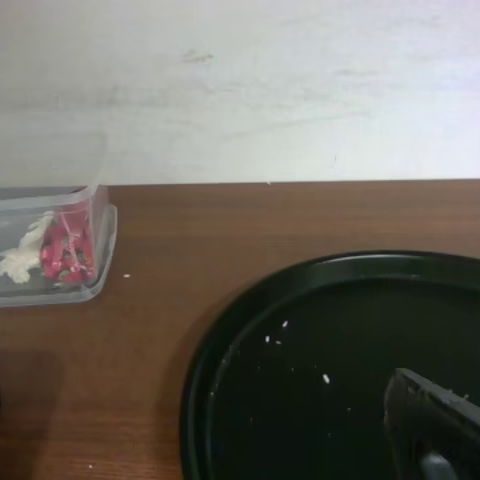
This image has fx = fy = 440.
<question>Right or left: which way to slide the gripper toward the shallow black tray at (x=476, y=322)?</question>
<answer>right</answer>
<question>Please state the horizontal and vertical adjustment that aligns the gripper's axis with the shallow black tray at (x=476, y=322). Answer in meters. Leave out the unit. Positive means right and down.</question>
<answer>[0.242, 0.139]</answer>
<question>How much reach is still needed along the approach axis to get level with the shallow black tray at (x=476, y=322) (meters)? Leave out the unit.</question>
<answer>0.213</answer>
